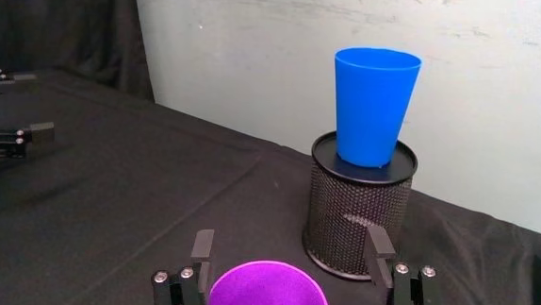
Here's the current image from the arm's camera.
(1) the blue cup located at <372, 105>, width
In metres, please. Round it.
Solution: Approximately 0.05 m.
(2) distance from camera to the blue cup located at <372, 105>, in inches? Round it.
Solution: 10 in or so.
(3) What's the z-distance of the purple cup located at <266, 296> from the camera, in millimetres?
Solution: It's roughly 214 mm from the lens.
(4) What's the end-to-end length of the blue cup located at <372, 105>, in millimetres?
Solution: close to 98 mm
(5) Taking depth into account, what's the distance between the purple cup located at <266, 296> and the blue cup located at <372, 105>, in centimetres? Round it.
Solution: Best guess: 14 cm.
